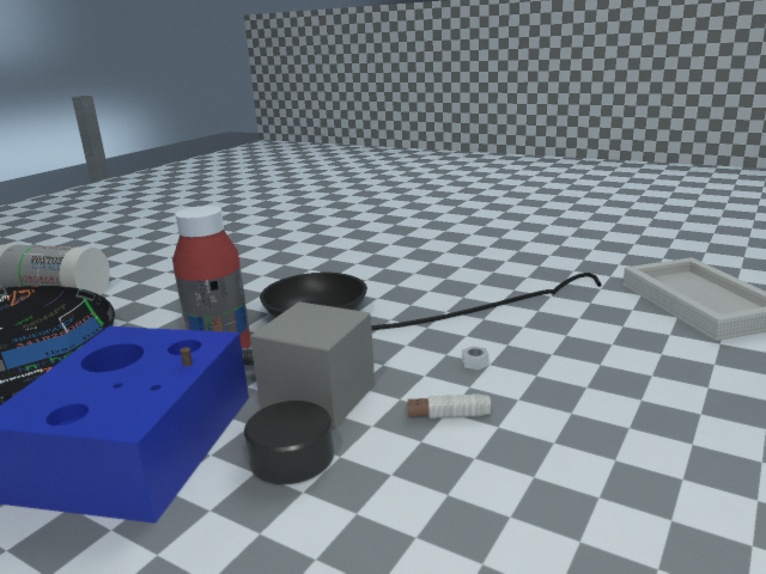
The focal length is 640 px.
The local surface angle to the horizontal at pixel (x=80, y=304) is 32°.
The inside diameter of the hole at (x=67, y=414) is 19mm.
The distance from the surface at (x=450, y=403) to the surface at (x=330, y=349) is 76mm.
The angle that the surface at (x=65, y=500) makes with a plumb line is 0°.
